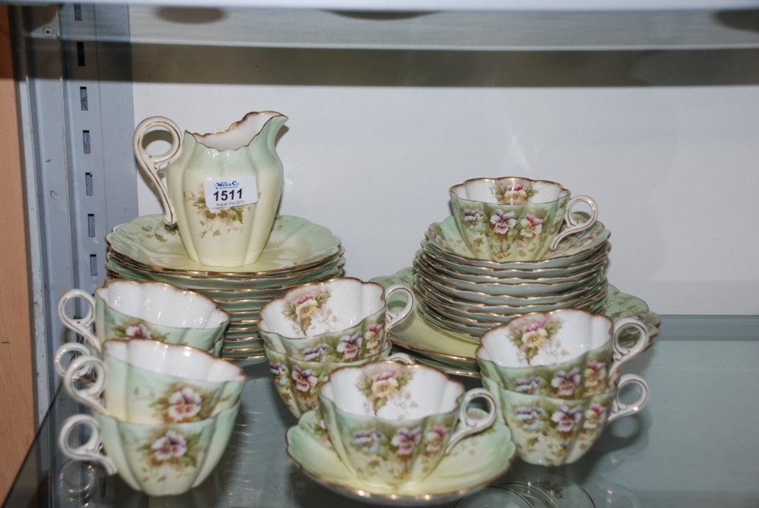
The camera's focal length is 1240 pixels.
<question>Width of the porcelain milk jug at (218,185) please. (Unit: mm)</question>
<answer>99mm or so.</answer>
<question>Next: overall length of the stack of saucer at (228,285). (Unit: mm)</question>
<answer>Roughly 169mm at its longest.</answer>
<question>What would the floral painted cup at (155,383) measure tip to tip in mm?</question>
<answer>Maybe 108mm.</answer>
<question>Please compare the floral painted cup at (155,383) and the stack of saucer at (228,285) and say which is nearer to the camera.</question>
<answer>The nearer one is the floral painted cup.</answer>
